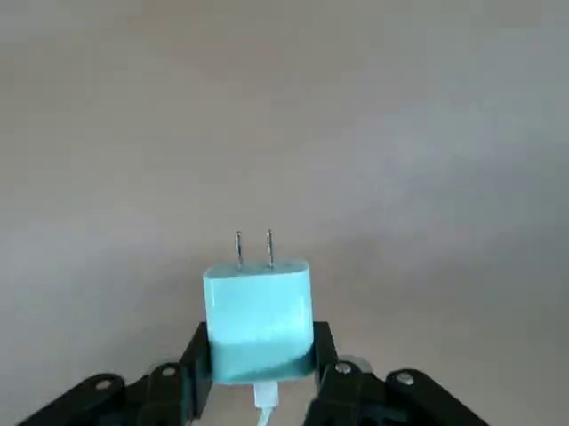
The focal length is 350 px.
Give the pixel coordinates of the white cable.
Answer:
(265, 414)

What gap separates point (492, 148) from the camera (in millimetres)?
234

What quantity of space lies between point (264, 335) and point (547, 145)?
0.768 ft

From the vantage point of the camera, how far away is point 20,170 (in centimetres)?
23.7

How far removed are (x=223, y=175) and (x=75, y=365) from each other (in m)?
0.163

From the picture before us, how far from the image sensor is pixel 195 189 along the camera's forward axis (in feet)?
0.770

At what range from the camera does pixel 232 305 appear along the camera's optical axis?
4.93 inches

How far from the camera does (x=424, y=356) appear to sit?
229 mm

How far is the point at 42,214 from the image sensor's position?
0.235 meters

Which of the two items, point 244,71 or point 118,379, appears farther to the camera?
point 244,71

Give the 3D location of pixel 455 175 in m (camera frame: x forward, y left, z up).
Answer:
(0.233, -0.116, 0.027)

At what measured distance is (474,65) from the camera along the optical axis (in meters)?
0.236

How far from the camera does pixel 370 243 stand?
9.14 inches

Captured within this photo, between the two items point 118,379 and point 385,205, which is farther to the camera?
point 385,205

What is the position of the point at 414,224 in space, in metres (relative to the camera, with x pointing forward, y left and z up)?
(0.232, -0.087, -0.006)

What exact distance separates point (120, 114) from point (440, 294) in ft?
0.824

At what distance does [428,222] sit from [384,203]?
3.3 centimetres

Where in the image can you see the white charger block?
(260,324)
